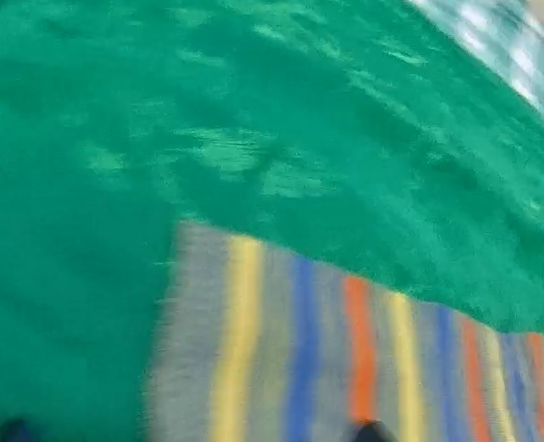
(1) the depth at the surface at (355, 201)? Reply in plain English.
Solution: Looking through the camera, the surface at (355, 201) is about 8.4 inches away.
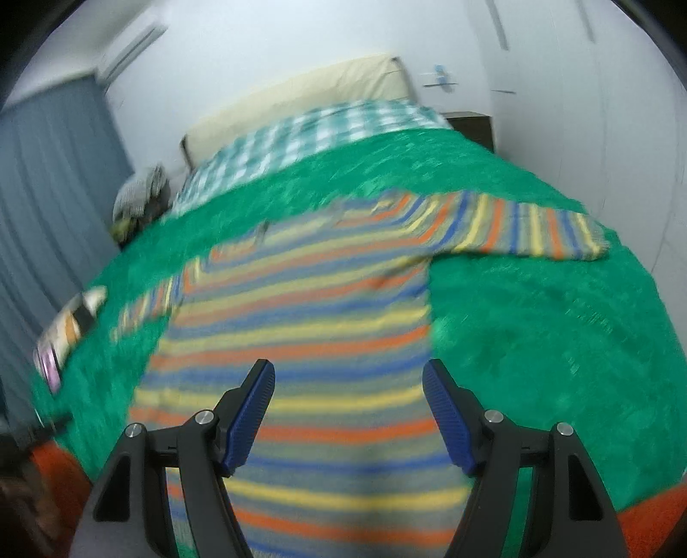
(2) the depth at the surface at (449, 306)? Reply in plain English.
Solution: Looking through the camera, the surface at (449, 306) is about 9.3 inches away.
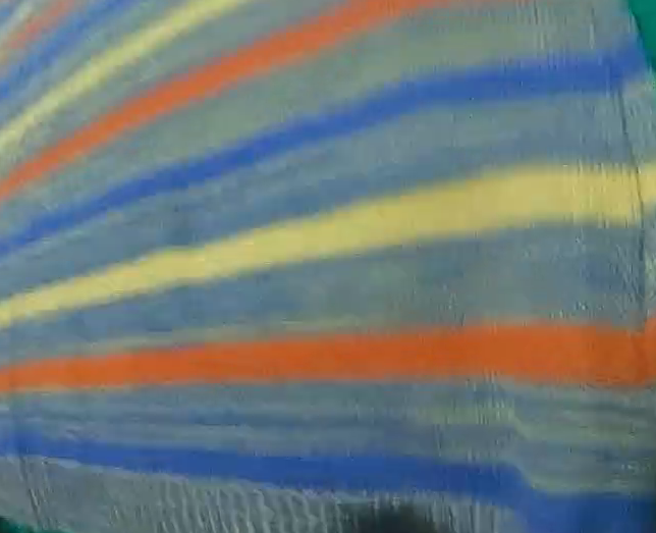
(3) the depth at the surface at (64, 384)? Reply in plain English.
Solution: Looking through the camera, the surface at (64, 384) is about 7.1 inches away.
